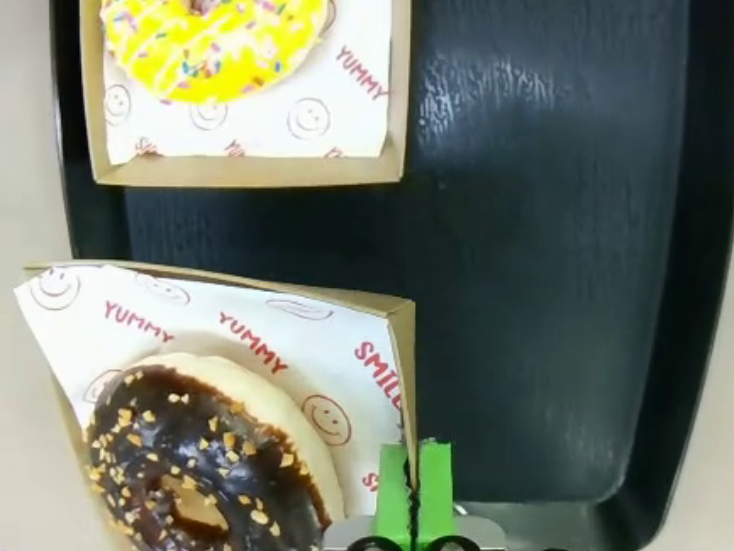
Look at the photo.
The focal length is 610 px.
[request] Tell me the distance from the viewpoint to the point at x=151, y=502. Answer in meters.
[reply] 0.170 m
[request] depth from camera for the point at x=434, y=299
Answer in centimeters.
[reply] 27.1 cm
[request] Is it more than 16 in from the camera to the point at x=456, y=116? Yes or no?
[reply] no
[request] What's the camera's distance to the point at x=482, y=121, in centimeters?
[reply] 24.2 cm
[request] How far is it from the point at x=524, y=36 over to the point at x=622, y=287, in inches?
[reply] 4.6 in
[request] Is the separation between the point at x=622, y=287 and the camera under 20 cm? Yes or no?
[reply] no
